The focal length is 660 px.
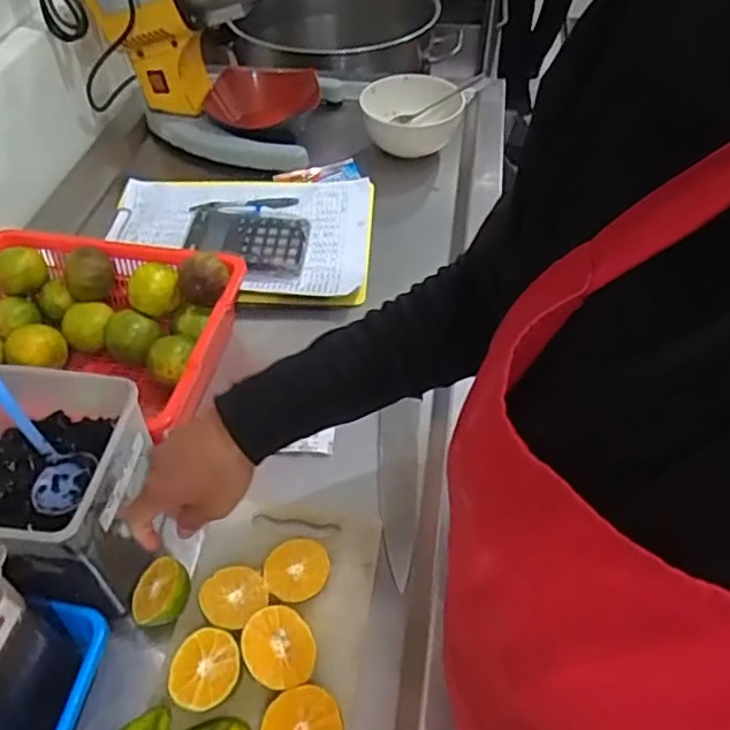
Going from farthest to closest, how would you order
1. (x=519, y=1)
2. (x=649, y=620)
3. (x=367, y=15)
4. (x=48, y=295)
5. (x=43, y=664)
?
(x=519, y=1), (x=367, y=15), (x=48, y=295), (x=43, y=664), (x=649, y=620)

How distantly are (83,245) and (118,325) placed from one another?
0.107 meters

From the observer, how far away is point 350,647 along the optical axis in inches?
19.70

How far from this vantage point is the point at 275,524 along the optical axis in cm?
57.0

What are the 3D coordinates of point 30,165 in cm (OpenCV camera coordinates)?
(-45.1, -26.9, 90.0)

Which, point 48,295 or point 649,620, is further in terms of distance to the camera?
point 48,295

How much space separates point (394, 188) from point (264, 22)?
0.688 m

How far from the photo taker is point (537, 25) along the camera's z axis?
2411 mm

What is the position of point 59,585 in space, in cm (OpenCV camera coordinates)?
(-22.3, 16.1, 47.7)

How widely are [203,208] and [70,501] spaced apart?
0.447 m

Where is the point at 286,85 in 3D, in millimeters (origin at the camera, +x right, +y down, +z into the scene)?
(-119, -420, 1015)

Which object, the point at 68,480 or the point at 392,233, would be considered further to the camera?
the point at 392,233

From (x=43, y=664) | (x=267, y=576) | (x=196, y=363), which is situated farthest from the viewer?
(x=196, y=363)

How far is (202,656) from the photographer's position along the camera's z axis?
1.526 feet

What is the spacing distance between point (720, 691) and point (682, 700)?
0.52 inches

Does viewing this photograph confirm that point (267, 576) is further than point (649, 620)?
Yes

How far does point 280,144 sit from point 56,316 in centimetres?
38.7

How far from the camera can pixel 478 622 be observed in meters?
0.276

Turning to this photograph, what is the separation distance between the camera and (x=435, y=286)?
0.467 m

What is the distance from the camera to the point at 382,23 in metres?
1.439

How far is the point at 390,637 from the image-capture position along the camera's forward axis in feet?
1.680

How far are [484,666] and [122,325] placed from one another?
50.1 cm

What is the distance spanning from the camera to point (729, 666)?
0.602 ft
